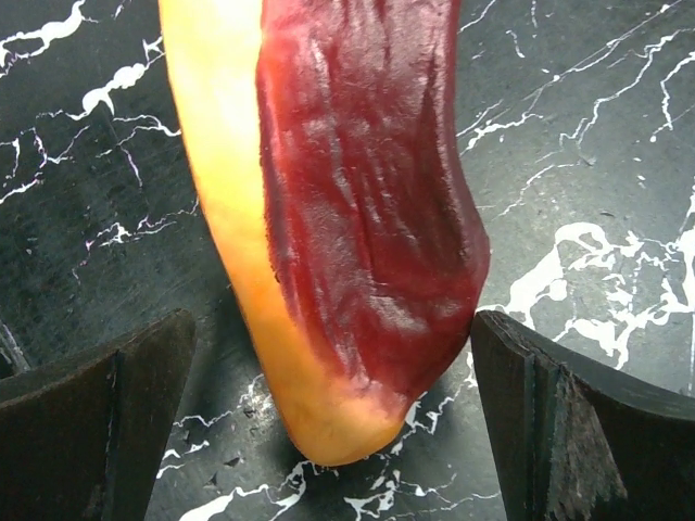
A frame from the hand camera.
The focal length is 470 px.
**Question:** Check: the spot at pixel (92, 172) nearer than 30 centimeters to camera? Yes or no?
**Answer:** yes

**Question:** For this image, determine the depth of the spot at pixel (272, 305).
**Answer:** 13.4 centimeters

**Question:** Tell which is farther away: the spot at pixel (247, 253) or the spot at pixel (464, 418).
**Answer:** the spot at pixel (464, 418)

**Question:** please estimate depth for the spot at pixel (283, 215)
**Answer:** 13.0 centimeters

**Question:** Camera distance of the spot at pixel (400, 147)?
**Answer:** 12.7 centimeters

